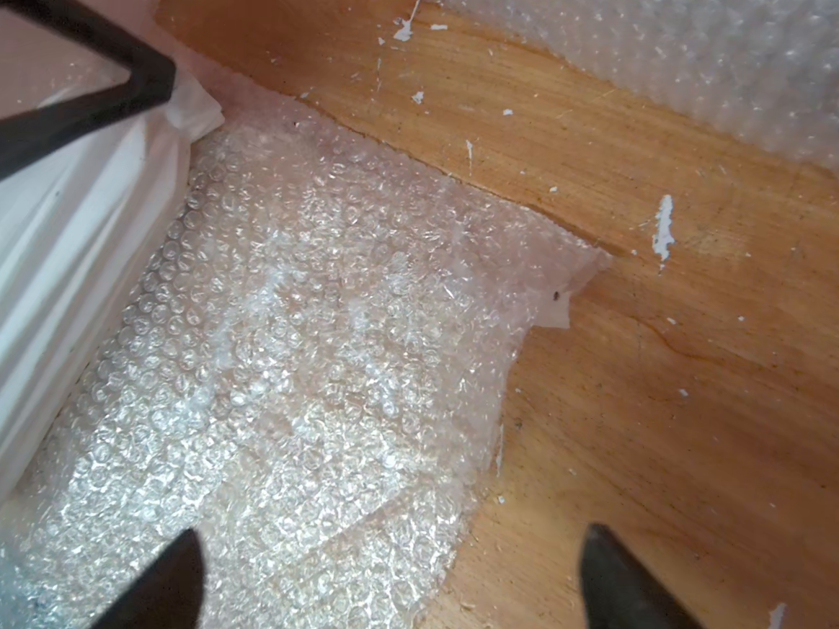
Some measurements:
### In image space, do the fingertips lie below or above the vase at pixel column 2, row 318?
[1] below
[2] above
1

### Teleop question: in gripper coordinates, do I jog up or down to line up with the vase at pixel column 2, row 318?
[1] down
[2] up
1

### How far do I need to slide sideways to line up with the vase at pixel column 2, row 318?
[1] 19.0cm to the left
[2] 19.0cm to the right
1

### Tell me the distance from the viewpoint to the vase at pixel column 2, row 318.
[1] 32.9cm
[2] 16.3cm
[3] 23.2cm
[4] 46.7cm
3

